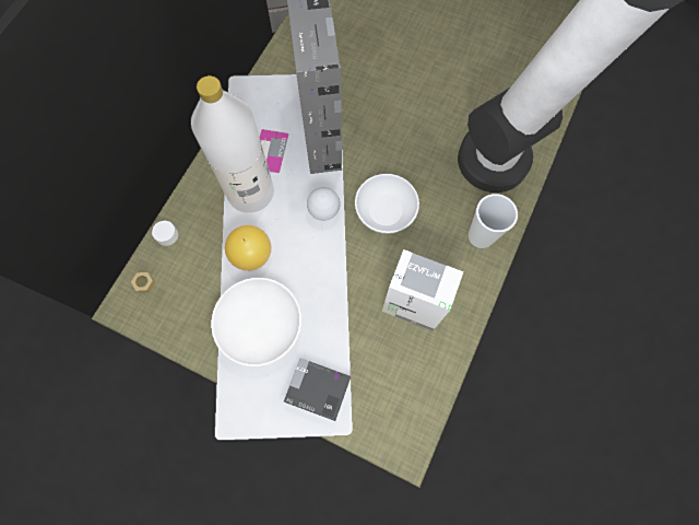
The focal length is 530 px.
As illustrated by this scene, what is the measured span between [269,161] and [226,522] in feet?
4.007

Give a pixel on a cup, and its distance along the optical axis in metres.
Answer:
[494, 218], 0.923 metres

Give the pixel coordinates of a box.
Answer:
[317, 389]

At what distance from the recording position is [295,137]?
1014 millimetres

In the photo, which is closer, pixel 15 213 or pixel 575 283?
pixel 15 213

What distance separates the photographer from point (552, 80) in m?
0.687

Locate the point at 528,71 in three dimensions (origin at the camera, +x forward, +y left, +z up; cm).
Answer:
(73.1, -24.6, 26.2)

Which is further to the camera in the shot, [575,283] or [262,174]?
[575,283]

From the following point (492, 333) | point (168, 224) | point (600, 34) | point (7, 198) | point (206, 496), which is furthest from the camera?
point (492, 333)

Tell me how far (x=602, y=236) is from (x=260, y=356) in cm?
154.7

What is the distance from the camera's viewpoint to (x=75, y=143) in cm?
113.7

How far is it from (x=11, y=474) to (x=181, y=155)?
3.796 feet

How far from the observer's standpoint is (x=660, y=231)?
77.31 inches

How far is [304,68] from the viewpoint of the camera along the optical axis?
0.712 m

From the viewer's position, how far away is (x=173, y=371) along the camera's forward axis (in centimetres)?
179.9

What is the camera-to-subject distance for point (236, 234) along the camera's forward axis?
0.879m

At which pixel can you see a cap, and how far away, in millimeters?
(165, 233), 929 millimeters

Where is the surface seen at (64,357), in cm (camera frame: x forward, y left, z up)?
(181.1, 97.0, -32.2)

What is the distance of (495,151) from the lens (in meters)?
0.866

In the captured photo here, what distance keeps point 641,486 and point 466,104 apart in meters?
1.405
